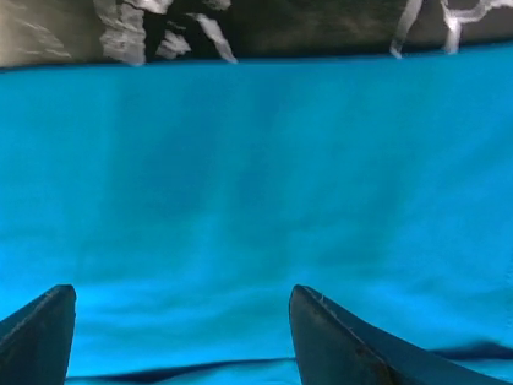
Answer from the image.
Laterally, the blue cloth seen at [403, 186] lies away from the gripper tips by 0.068m right.
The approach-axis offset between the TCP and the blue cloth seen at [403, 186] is 0.023m.
